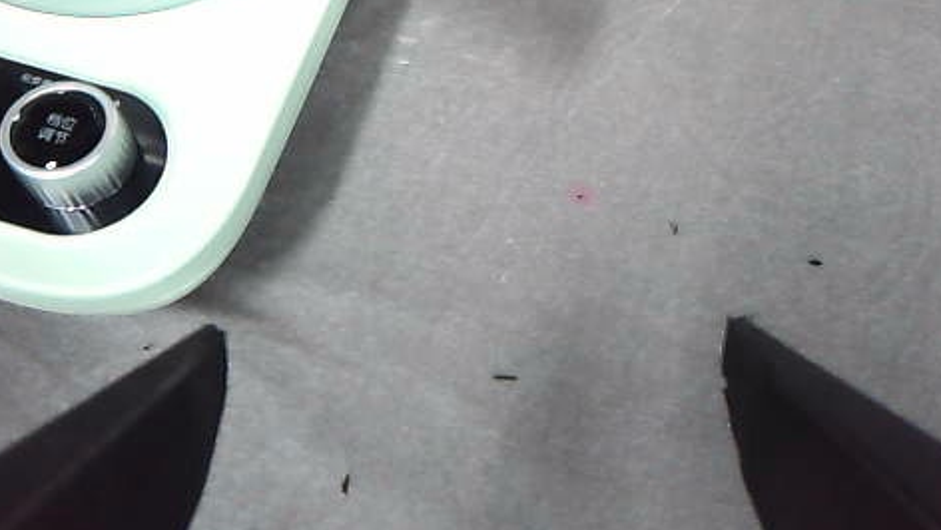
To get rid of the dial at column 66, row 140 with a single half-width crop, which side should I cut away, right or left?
left

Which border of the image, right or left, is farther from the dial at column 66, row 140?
right

